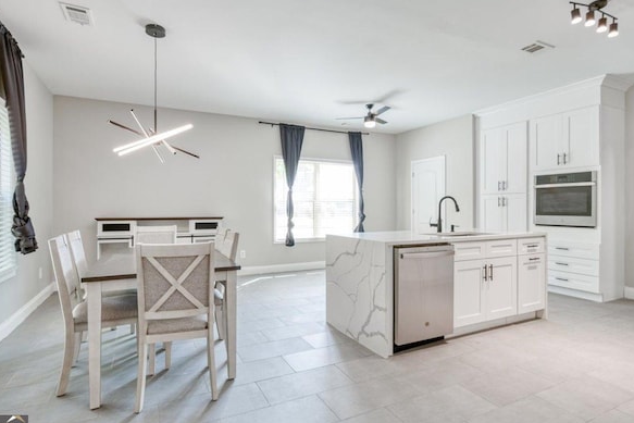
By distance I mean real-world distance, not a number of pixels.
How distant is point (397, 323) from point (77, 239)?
2.84 meters

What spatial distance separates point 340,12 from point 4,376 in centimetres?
376

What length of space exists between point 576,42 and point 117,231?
6.04 m

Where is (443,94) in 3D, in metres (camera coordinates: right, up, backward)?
(1.81, 1.69, -4.95)

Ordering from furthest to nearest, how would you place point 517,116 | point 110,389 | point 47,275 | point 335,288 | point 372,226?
point 372,226, point 517,116, point 47,275, point 335,288, point 110,389

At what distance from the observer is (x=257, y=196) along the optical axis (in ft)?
20.2

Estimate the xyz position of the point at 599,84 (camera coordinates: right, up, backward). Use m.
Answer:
(3.50, 1.58, -4.32)

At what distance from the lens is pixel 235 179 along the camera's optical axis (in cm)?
597

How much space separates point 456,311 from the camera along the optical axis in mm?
3156

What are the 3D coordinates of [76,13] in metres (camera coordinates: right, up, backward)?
(-2.02, 1.66, -2.78)

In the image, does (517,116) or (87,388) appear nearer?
(87,388)

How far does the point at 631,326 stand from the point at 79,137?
717cm

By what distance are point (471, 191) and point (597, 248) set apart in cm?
199

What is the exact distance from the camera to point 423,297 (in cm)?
293

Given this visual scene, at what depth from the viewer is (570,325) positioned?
360 cm

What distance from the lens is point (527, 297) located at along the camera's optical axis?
3.63 metres

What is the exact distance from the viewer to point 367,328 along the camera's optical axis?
9.88 feet

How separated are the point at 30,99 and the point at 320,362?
435cm

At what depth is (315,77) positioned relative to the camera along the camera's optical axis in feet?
13.9

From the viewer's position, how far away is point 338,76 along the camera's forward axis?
4222 mm

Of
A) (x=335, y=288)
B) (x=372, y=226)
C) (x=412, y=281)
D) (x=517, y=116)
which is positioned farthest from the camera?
(x=372, y=226)

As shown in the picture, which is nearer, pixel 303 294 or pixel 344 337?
pixel 344 337

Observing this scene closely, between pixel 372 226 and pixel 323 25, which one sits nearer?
pixel 323 25
